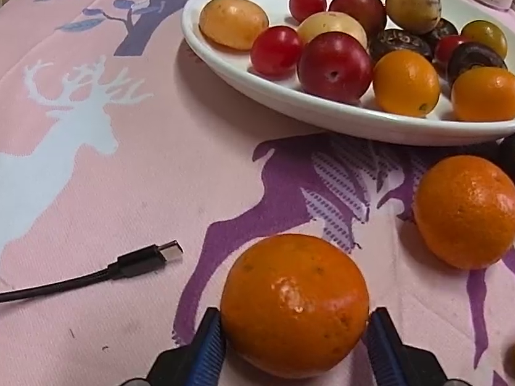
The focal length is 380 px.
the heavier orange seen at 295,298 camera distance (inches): 3.9
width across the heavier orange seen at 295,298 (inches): 1.6
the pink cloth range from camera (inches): 6.9
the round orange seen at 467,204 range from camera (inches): 5.0
